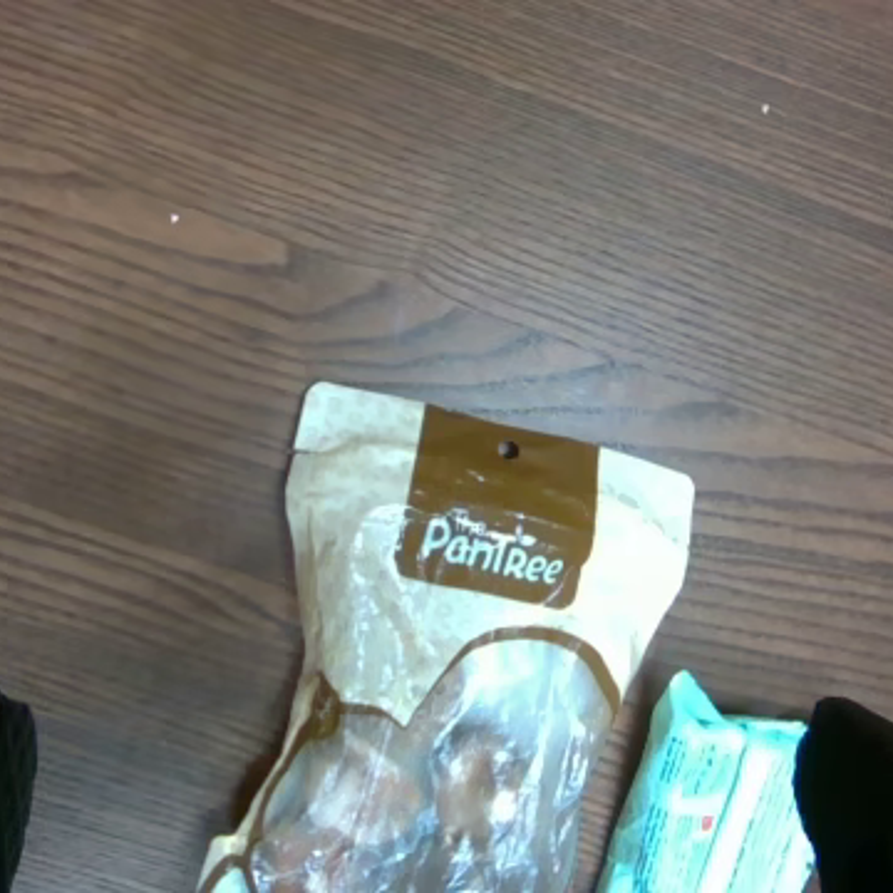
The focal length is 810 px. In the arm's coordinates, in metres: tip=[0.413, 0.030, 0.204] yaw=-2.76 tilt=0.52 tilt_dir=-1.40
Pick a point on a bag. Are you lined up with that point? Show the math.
Bag: pixel (467, 648)
Spot straight below the gripper: (342, 573)
Gap right in the picture ~ 0.044 m
Gap up in the picture ~ -0.026 m
Picture right, in the arm's axes = (cos(yaw), sin(yaw)) = (cos(-2.76), sin(-2.76)) = (-0.928, -0.372)
Picture up, in the arm's axes = (-sin(yaw), cos(yaw)) = (0.372, -0.928)
Move = gap right * picture right + gap up * picture up = 0.044 * (-0.928, -0.372) + (-0.026) * (0.372, -0.928) = (-0.051, 0.008) m
Target = tip + move = (0.413, 0.030) + (-0.051, 0.008) = (0.362, 0.038) m
Length of the move = sqrt((-0.051)**2 + 0.008**2) = 0.052 m
Lined up (within 0.02 m)? 0.052 >= 0.02, so no
